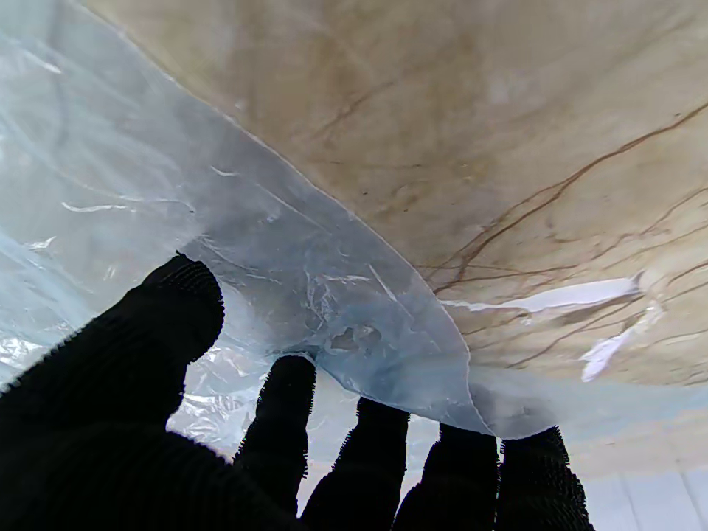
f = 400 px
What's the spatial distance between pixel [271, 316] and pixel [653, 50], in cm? 11.4 cm
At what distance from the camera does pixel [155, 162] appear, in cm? 8.7 cm
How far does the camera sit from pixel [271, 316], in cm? 13.3 cm
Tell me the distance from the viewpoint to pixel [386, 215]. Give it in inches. 4.1 in
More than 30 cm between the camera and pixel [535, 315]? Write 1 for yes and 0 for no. 0
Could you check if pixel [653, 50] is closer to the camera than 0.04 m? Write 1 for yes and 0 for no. 0
